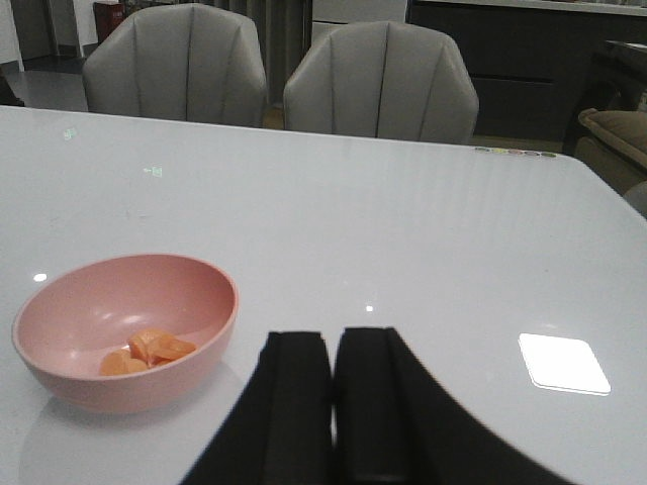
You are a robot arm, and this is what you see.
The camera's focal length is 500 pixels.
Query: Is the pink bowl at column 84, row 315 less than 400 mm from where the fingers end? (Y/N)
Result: Y
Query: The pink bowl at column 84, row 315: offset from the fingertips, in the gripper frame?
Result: left by 168 mm / down by 106 mm / forward by 206 mm
